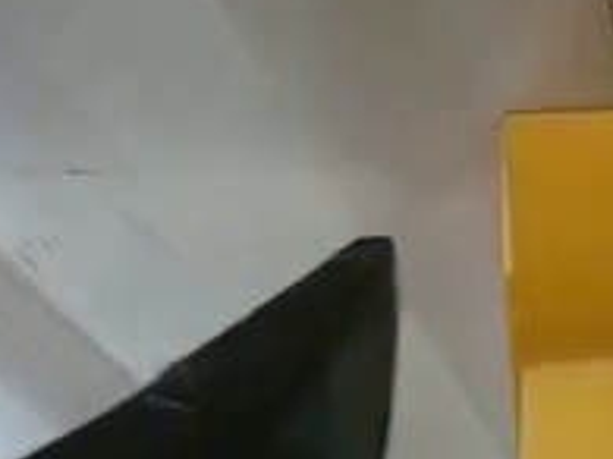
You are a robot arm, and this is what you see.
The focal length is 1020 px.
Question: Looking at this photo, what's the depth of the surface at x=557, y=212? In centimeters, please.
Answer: 10.5

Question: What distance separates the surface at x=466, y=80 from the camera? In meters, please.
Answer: 0.114

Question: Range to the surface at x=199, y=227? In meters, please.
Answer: 0.138

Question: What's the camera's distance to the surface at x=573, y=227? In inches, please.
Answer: 4.1

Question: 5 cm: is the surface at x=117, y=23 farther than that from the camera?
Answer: Yes.

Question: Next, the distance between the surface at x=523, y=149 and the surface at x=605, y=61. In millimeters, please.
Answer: 13

